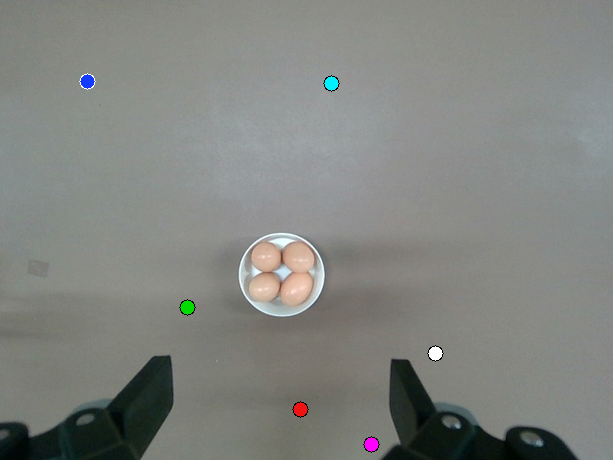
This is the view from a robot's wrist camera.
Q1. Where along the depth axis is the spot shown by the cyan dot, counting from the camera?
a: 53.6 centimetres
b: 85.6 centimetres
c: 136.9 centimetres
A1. a: 53.6 centimetres

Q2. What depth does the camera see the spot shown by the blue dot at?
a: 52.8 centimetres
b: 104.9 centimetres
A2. a: 52.8 centimetres

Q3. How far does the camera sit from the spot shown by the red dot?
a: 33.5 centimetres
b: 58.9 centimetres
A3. b: 58.9 centimetres

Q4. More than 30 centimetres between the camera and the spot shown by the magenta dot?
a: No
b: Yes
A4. b: Yes

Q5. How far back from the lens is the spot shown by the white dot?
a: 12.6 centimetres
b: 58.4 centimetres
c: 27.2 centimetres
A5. b: 58.4 centimetres

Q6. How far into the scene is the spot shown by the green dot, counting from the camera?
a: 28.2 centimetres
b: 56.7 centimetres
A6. b: 56.7 centimetres

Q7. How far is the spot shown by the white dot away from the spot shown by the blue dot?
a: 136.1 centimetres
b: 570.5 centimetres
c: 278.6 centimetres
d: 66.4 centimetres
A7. d: 66.4 centimetres

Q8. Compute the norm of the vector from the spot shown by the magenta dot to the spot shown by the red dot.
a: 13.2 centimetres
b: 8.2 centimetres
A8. a: 13.2 centimetres

